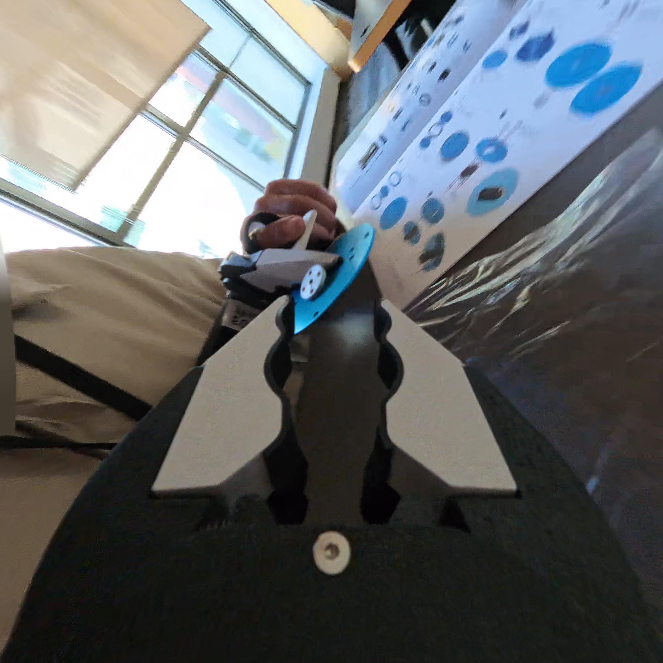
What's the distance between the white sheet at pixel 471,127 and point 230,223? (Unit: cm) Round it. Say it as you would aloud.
two hundred fifty-four centimetres
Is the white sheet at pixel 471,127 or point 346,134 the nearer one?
the white sheet at pixel 471,127
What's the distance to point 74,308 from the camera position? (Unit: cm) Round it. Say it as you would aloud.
thirty-two centimetres
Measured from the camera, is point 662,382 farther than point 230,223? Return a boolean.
false
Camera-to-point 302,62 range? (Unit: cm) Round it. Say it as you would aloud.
four hundred eight centimetres
